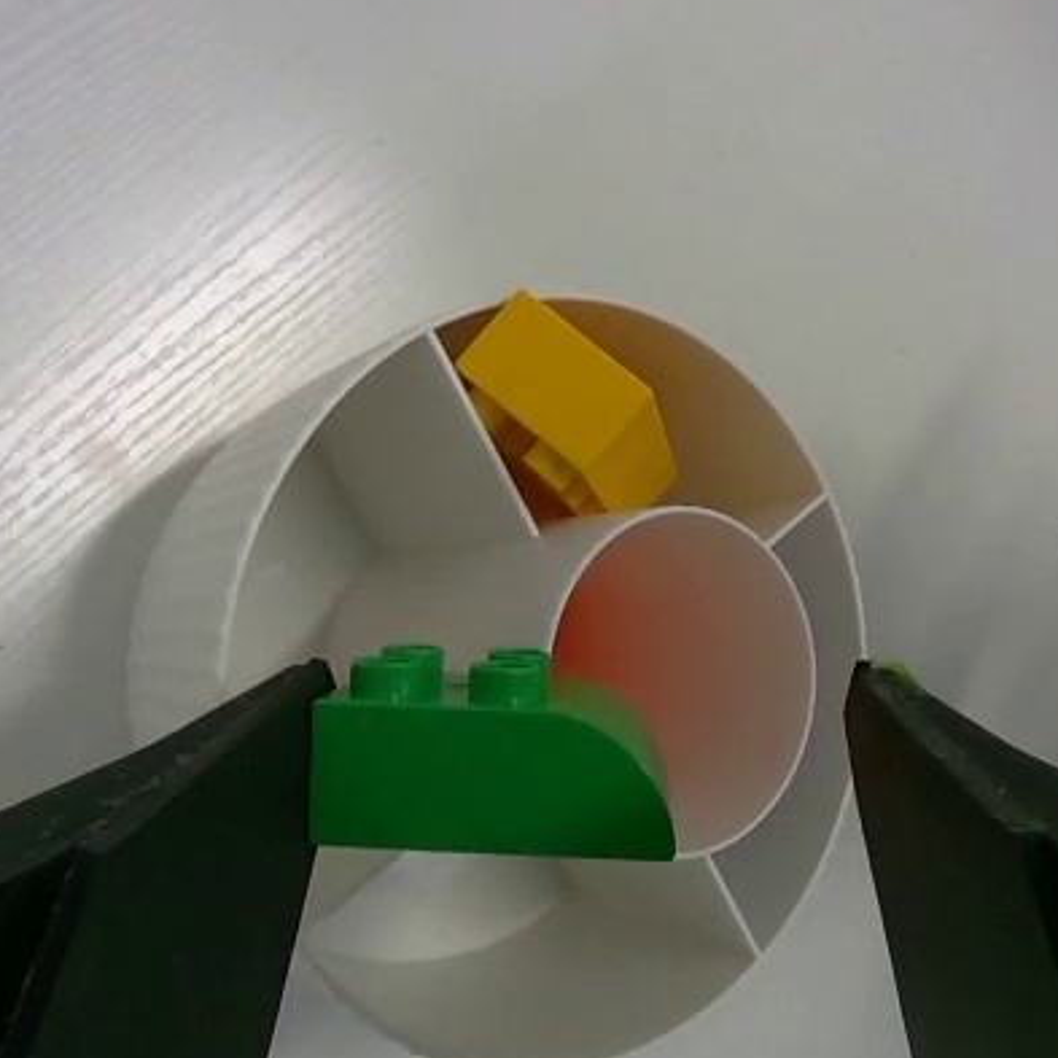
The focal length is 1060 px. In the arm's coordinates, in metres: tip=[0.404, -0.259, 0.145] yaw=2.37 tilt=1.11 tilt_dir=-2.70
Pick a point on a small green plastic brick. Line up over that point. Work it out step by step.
Small green plastic brick: at (507, 760)
Spot straight below the gripper: (587, 692)
Offset right in the image ≈ -0.017 m
Offset up in the image ≈ -0.008 m
Image right, in the arm's axes = (cos(yaw), sin(yaw)) = (cos(2.37), sin(2.37)) = (-0.717, 0.697)
Image up, in the arm's axes = (-sin(yaw), cos(yaw)) = (-0.697, -0.717)
Move = offset right * image right + offset up * image up = -0.017 * (-0.717, 0.697) + (-0.008) * (-0.697, -0.717) = (0.018, -0.006) m
Target = tip + move = (0.404, -0.259) + (0.018, -0.006) = (0.422, -0.265) m
Distance to move = sqrt(0.018^2 + (-0.006)^2) = 0.019 m
Lined up before moving (within 0.02 m)? 0.019 < 0.02, so yes
